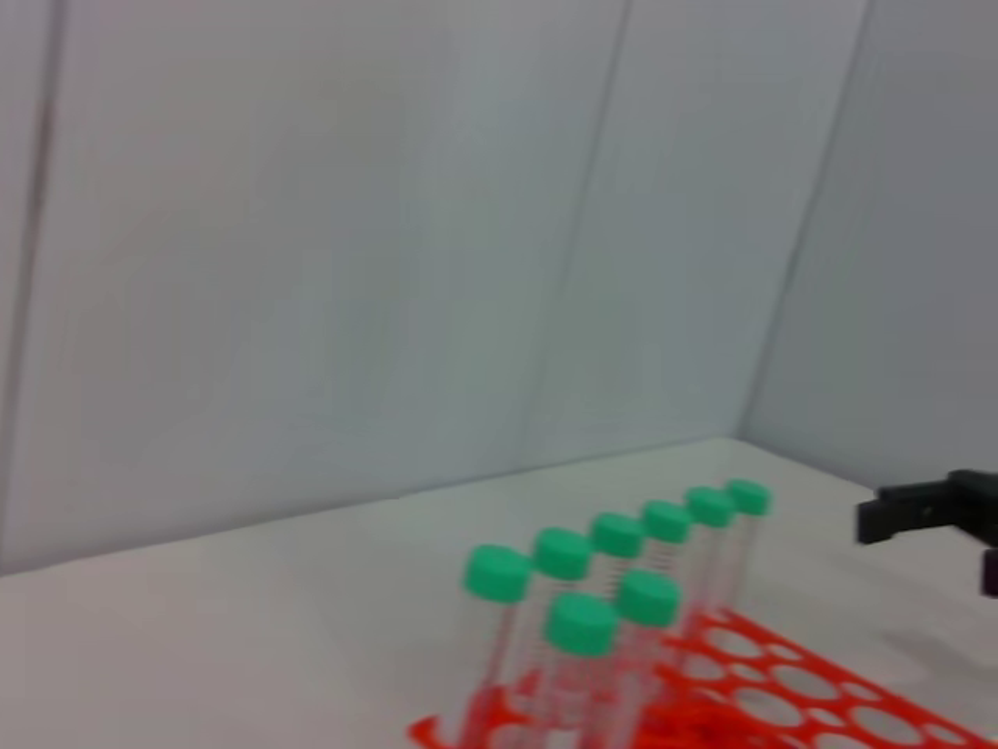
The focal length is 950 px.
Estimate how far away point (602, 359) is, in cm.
78.8
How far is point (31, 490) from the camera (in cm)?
46.7
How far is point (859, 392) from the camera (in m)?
0.942
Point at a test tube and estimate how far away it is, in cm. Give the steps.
Location: (496, 573)
Edges: (453, 641), (506, 655)
Apparent span = √((506 − 453)² + (655 − 641)²) = 55 px
True span ≈ 1.8 cm
Depth = focal length × true span / apparent span = 950 × 1.8 / 55 = 31.1 cm
